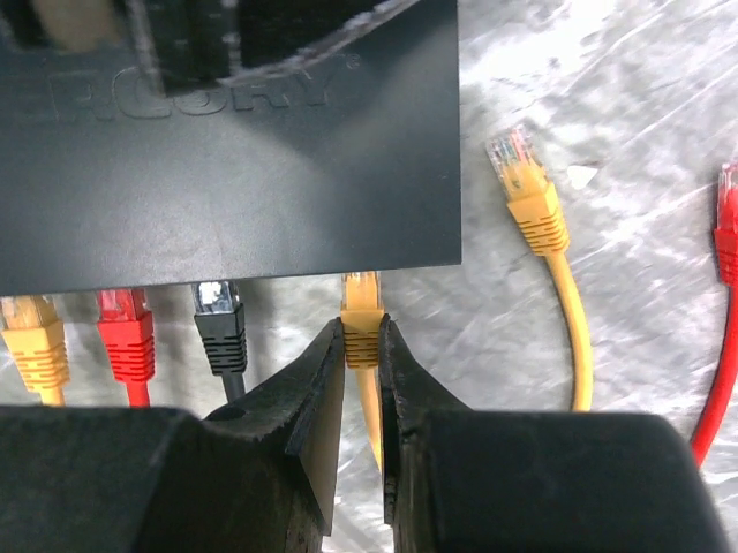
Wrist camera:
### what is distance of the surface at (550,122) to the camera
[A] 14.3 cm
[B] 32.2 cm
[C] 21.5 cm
A

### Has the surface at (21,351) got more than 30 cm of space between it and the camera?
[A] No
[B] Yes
A

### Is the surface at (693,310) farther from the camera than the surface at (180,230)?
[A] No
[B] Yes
B

